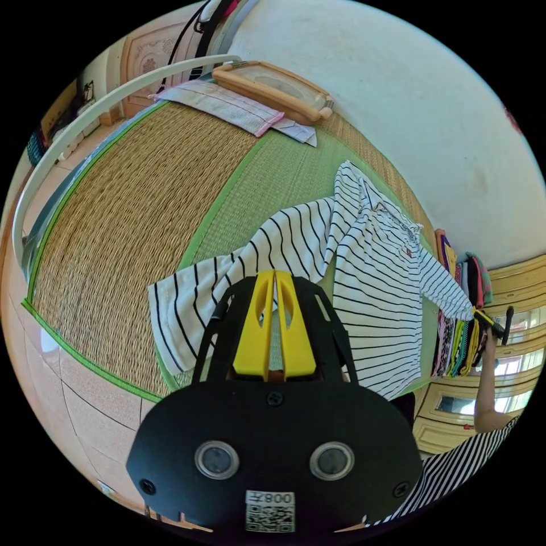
Operator: Of the two, the spot at pixel (377, 316) and the spot at pixel (151, 376), which is closest to the camera? Use a full sentence.
Robot: The spot at pixel (377, 316) and the spot at pixel (151, 376) differ in depth, and the closer of them is the spot at pixel (151, 376).
Operator: How far is the spot at pixel (247, 222) from where the picture was taken? Use a full sentence.
Robot: The spot at pixel (247, 222) sits 29.8 cm from the camera.
Operator: Estimate how far from the lens the spot at pixel (401, 340) is. Use a full sentence.
Robot: The distance between the lens and the spot at pixel (401, 340) is 47.5 cm.
Operator: What's the z-distance of the spot at pixel (377, 186) from the camera? Use a full sentence.
Robot: As far as I can tell, the spot at pixel (377, 186) is 56.0 cm from the camera.
Operator: How far into the scene is the spot at pixel (165, 166), counting from the camera? Use a full sentence.
Robot: The depth at the spot at pixel (165, 166) is 23.5 cm.
Operator: What's the camera's distance to the spot at pixel (195, 286)? Use a full sentence.
Robot: In this image, the depth of the spot at pixel (195, 286) is roughly 22.2 cm.
